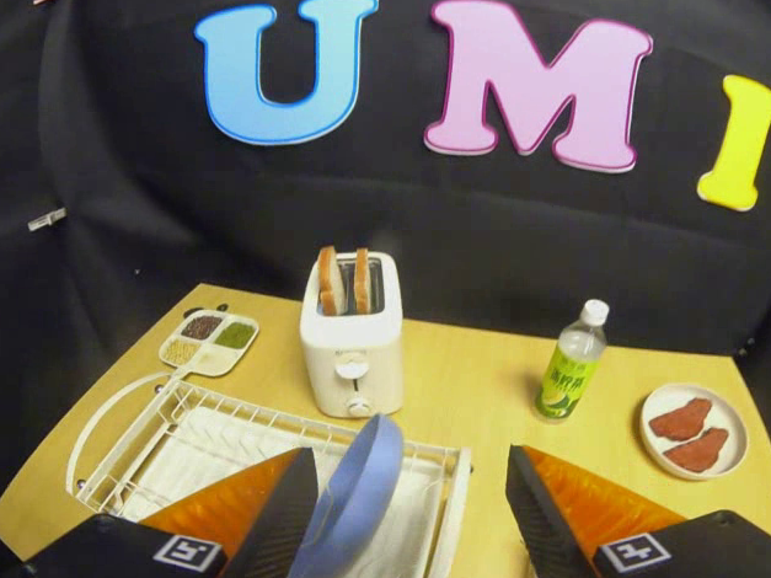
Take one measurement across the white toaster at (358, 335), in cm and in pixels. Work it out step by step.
Real span ~ 11.6 cm
Edges: (301, 335), (401, 335)
Span in the image = 401 - 301 = 100 px
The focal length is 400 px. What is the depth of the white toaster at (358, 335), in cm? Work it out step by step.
Depth = focal length * real span / span in the image = 400 * 11.6 / 100 = 46.4 cm
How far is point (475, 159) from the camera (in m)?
0.634
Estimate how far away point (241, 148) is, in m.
0.648
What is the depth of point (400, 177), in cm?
66.7
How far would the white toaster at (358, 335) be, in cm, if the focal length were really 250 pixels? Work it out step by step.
Depth = focal length * real span / span in the image = 250 * 11.6 / 100 = 29.0 cm
